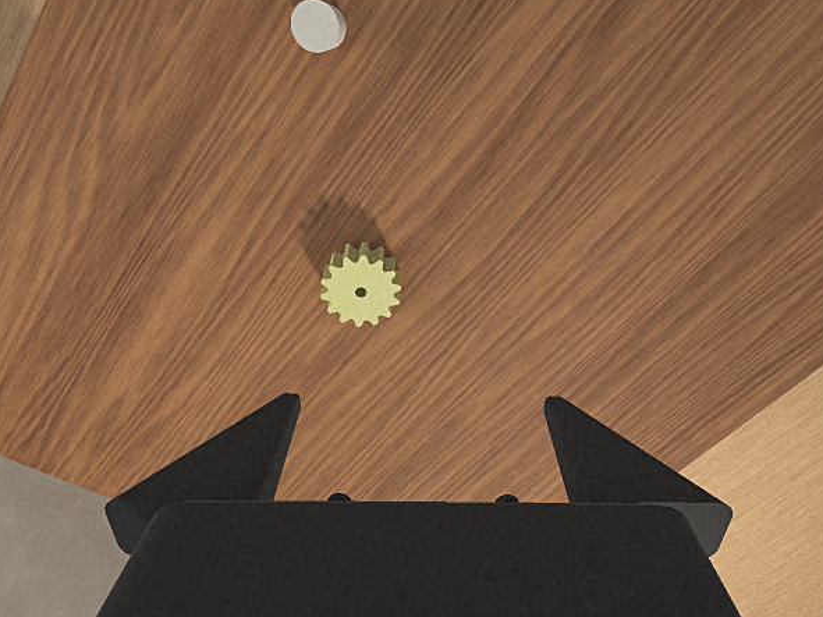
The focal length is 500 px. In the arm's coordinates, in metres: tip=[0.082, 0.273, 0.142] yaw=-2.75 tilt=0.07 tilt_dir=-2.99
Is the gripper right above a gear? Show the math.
Gear: at (361, 275)
Spot straight below the gripper: (404, 205)
Gap right in the image ≈ -0.028 m
Gap up in the image ≈ -0.039 m
Image right, in the arm's axes = (cos(yaw), sin(yaw)) = (cos(-2.75), sin(-2.75)) = (-0.924, -0.382)
Image up, in the arm's axes = (-sin(yaw), cos(yaw)) = (0.382, -0.924)
Move = gap right · image right + gap up · image up = -0.028 · (-0.924, -0.382) + (-0.039) · (0.382, -0.924) = (0.011, 0.047) m
Target = tip + move = (0.082, 0.273) + (0.011, 0.047) = (0.093, 0.320) m
Distance to move = √(0.011² + 0.047²) = 0.048 m
Lined up (within 0.02 m)? 0.048 ≥ 0.02, so no
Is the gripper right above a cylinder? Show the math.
Cylinder: at (318, 25)
Spot straight below the gripper: (404, 205)
Gap right in the image ≈ -0.041 m
Gap up in the image ≈ 0.101 m
Image right, in the arm's axes = (cos(yaw), sin(yaw)) = (cos(-2.75), sin(-2.75)) = (-0.924, -0.382)
Image up, in the arm's axes = (-sin(yaw), cos(yaw)) = (0.382, -0.924)
Move = gap right · image right + gap up · image up = -0.041 · (-0.924, -0.382) + 0.101 · (0.382, -0.924) = (0.076, -0.078) m
Target = tip + move = (0.082, 0.273) + (0.076, -0.078) = (0.158, 0.195) m
Distance to move = √(0.076² + (-0.078)²) = 0.109 m
Lined up (within 0.02 m)? 0.109 ≥ 0.02, so no
